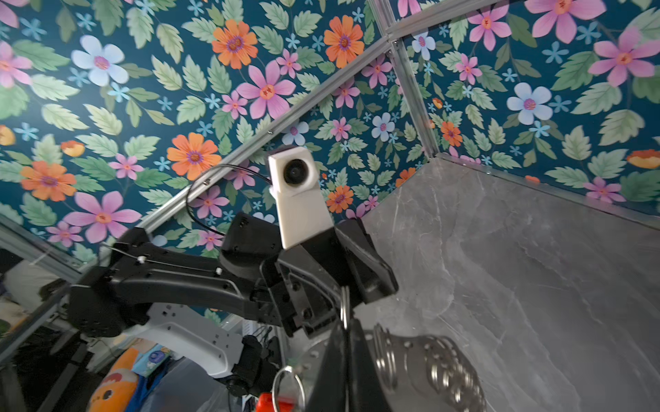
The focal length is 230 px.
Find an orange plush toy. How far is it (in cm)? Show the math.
Pixel: (111, 398)
Opposite edges: (105, 376), (133, 394)
Span in pixels = √((133 − 105)² + (394 − 376)²) = 33 px
Actual span ≈ 10.5 cm
Depth = focal length × actual span ÷ span in pixels = 230 × 10.5 ÷ 33 = 73.2 cm
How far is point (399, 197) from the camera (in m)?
0.774
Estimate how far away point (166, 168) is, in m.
0.599
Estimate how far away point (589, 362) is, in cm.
31.9
